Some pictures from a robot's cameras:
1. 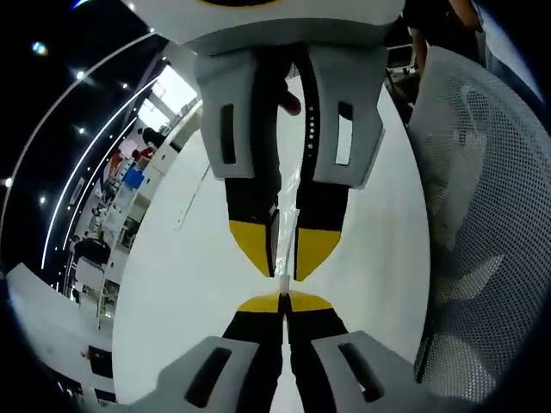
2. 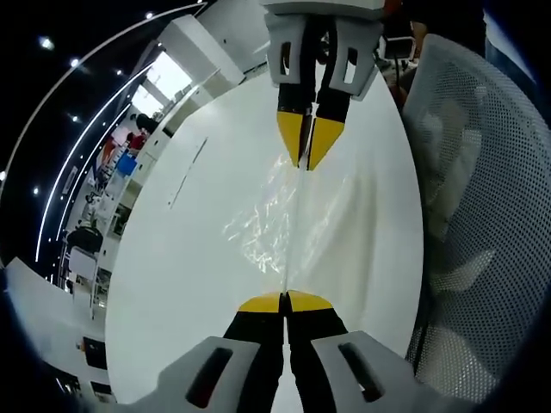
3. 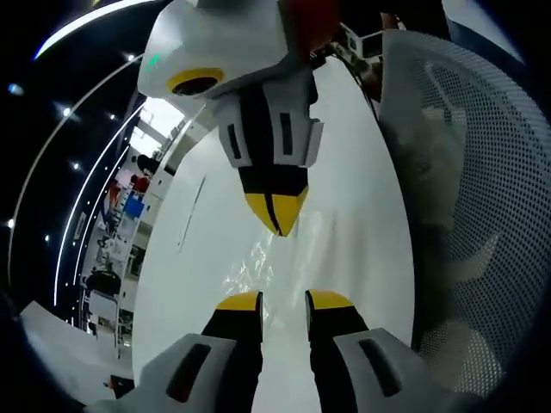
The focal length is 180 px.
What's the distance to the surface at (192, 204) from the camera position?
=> The depth of the surface at (192, 204) is 596 millimetres.
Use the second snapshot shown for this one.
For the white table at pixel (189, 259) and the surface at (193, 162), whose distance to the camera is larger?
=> Of the white table at pixel (189, 259) and the surface at (193, 162), the more distant from the viewpoint is the surface at (193, 162).
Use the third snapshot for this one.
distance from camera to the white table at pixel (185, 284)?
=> Measured from the camera, the white table at pixel (185, 284) is 402 millimetres away.
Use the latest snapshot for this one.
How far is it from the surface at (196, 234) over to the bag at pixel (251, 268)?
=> The distance of the surface at (196, 234) from the bag at pixel (251, 268) is about 266 millimetres.
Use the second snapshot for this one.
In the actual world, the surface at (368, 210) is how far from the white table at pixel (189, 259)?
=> The distance separating the surface at (368, 210) and the white table at pixel (189, 259) is roughly 330 millimetres.
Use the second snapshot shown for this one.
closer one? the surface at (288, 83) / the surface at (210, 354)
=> Of the surface at (288, 83) and the surface at (210, 354), the lower depth value goes to the surface at (210, 354).
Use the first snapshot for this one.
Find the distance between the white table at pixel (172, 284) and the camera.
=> The white table at pixel (172, 284) has a depth from the camera of 371 millimetres.
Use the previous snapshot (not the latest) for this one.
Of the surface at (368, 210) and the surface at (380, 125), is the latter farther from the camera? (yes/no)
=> Yes.
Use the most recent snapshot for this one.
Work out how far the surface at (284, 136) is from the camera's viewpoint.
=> The surface at (284, 136) sits 106 millimetres from the camera.
